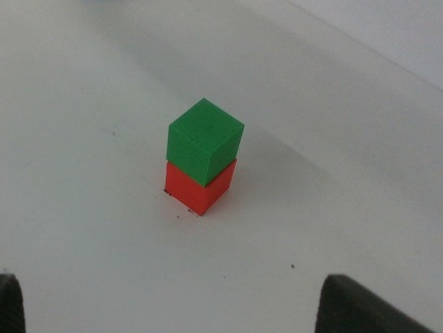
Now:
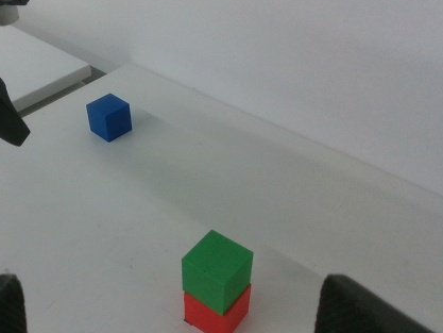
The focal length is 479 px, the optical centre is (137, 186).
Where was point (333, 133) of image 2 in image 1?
[343, 11]
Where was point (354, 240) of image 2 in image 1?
[346, 127]
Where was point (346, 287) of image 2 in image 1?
on the gripper
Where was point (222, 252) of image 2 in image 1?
[213, 121]
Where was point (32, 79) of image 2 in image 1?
out of view
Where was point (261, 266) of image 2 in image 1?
[248, 144]
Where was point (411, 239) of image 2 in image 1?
[403, 131]
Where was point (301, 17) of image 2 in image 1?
out of view
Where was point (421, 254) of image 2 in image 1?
[410, 146]
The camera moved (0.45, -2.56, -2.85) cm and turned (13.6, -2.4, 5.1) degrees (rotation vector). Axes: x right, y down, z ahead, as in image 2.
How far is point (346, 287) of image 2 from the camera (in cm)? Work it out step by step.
In image 1: it moves with the camera, so can't triangulate
Estimated depth ~ 10.6 cm
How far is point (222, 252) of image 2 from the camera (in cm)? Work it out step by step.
In image 1: (213, 121)
Lens distortion: small
Without the rotation = (213, 121) rotated by (-13.6, 2.4, -5.1) degrees = (232, 228)
Shift in y = 228 - 252 = -24 px
Pixels from centre = 228 - 186 = 42 px
Depth = (focal length * move down - pixels from centre * move ahead) / shift = (479 * (-2.56) - 42 * (-2.85)) / (-24) = (-1226.24 - (-119.7)) / (-24) = -1106.54 / (-24) = 46.1 cm
